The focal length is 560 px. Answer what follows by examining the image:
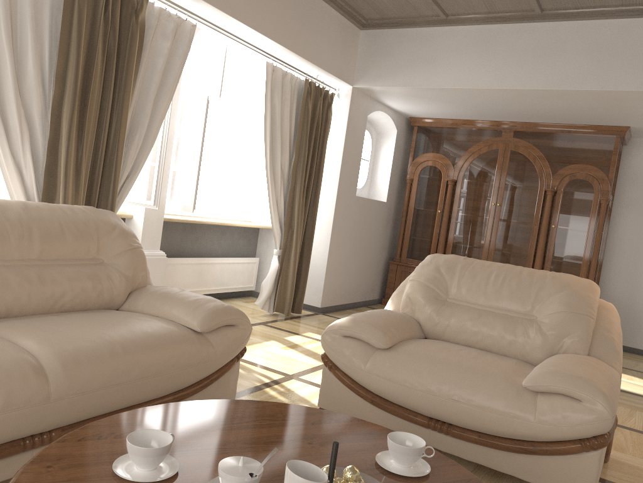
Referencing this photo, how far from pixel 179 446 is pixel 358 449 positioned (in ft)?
1.62

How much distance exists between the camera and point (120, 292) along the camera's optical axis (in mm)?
2596

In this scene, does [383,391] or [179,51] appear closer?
[383,391]

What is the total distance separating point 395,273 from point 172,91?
3.80 meters

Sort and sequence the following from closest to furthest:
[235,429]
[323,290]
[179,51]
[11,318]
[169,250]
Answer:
[235,429], [11,318], [179,51], [169,250], [323,290]

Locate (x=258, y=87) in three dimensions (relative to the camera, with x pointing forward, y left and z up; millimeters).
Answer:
(5877, 666, 1620)

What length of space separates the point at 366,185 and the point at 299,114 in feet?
5.81

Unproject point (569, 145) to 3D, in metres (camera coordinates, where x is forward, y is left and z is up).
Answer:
(5.85, -2.60, 1.01)

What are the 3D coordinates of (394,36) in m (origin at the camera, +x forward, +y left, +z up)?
(5.33, -0.69, 1.96)

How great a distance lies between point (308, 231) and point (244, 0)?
2.21m

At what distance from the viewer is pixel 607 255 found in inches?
242

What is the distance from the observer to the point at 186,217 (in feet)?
16.7

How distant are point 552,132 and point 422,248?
6.28 ft

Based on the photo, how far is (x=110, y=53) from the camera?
329 centimetres

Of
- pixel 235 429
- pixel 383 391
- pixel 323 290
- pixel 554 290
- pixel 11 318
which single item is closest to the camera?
pixel 235 429

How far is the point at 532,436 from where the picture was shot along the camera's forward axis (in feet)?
7.26

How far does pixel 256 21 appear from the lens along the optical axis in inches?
164

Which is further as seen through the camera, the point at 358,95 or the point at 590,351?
the point at 358,95

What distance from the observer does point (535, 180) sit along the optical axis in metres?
6.01

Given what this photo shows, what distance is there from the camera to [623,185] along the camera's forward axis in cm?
608

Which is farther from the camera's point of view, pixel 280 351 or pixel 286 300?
pixel 286 300

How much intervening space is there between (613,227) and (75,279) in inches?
223

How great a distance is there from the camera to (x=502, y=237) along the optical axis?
6.18 meters
